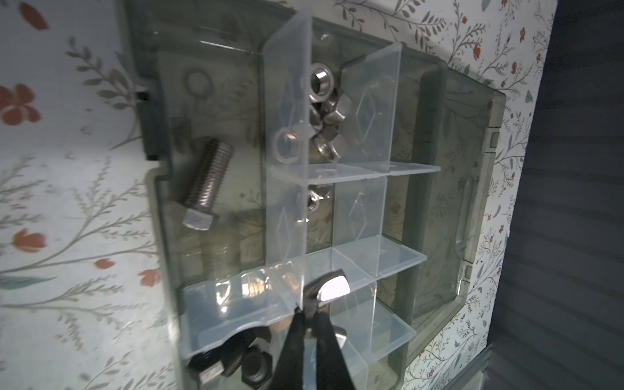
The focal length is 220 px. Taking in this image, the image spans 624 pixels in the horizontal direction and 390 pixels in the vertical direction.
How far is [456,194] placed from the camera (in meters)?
0.308

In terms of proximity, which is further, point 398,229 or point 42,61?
point 398,229

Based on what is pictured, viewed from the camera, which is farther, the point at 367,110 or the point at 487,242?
the point at 487,242

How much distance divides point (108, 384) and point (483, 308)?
0.579 m

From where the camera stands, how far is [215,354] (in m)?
0.151

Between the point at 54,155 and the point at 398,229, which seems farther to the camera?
the point at 398,229

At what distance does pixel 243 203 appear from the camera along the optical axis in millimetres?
161

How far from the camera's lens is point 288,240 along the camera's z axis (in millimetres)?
136

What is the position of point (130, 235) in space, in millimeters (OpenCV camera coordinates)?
(-107, 23, 131)

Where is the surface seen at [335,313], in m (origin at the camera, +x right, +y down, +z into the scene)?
(0.022, 0.104, 0.211)

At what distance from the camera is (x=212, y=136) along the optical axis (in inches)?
5.58

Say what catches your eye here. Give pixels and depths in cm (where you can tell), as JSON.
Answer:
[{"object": "silver bolt", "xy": [205, 185], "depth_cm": 13.0}, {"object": "shiny silver wing nut", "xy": [332, 288]}]

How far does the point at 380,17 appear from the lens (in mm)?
191

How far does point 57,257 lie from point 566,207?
654mm

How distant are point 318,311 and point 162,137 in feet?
0.306

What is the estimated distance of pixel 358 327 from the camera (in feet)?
0.613

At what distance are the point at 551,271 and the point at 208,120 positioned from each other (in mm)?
622

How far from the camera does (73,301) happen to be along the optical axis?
12.3 centimetres
